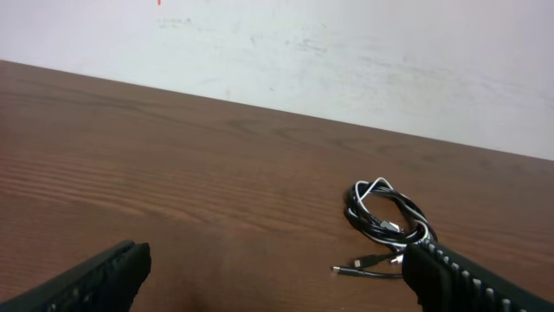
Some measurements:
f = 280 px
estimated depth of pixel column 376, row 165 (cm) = 50.0
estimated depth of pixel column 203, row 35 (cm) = 53.2
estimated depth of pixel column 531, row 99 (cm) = 60.7
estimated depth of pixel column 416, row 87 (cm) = 58.9
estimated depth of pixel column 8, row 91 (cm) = 46.3
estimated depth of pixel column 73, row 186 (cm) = 31.8
